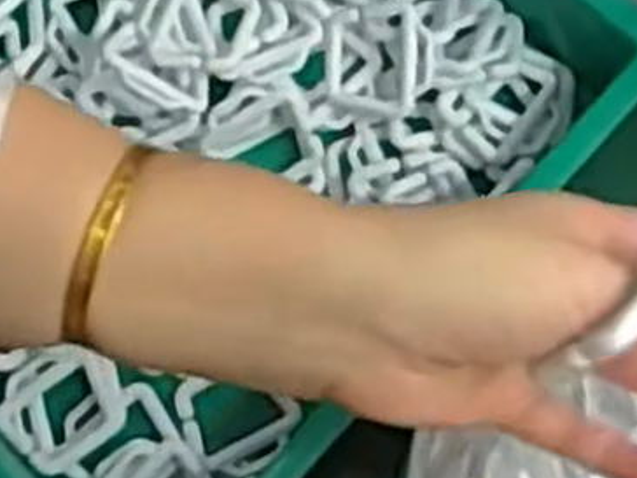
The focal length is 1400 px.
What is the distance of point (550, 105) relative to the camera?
0.66 m

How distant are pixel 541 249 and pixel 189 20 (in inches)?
12.64

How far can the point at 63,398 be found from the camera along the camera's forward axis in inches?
25.66

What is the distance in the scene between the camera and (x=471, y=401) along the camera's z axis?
423 millimetres

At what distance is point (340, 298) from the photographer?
38.0 cm

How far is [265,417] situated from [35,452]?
0.11 m

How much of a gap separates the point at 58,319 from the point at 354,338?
3.24 inches

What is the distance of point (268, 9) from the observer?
2.156ft

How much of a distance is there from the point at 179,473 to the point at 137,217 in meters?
0.29

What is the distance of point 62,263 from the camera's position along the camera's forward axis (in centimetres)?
37.9

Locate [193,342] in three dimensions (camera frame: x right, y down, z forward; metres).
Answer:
(-0.035, 0.029, 0.387)

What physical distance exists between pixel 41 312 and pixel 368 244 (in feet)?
0.30

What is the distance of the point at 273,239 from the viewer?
14.89 inches

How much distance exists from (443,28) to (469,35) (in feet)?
0.05

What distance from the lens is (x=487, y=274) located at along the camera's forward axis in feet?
1.25

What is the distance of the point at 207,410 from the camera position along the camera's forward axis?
2.140 feet

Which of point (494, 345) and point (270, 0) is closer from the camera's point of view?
point (494, 345)

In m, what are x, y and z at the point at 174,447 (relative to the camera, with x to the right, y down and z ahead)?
(-0.066, 0.095, 0.637)

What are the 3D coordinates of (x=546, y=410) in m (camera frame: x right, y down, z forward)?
(0.072, 0.054, 0.443)

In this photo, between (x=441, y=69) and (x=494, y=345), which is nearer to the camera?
(x=494, y=345)

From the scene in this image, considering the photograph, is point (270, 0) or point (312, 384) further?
point (270, 0)
